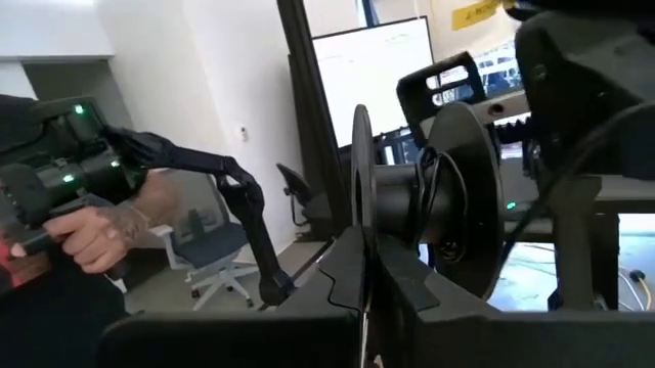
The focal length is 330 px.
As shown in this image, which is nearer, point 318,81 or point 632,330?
point 632,330

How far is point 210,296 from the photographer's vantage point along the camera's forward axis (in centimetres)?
247.8

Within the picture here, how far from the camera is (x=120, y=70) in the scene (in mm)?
2958

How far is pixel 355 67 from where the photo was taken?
8.735 ft

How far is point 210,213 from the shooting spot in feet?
8.611

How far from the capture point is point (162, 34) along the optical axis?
8.519 feet

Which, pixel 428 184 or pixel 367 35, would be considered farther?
pixel 367 35

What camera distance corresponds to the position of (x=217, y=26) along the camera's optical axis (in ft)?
8.538

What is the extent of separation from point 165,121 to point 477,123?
3228 mm

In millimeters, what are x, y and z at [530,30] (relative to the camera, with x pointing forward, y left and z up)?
(120, -72, 57)

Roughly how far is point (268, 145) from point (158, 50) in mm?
1167

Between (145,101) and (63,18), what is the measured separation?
81.4cm

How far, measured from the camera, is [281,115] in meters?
3.043

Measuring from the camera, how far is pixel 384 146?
2913 mm

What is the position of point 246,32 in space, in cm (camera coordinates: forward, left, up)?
(277.6, 73.8, 129.4)

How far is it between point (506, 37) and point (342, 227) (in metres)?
2.820
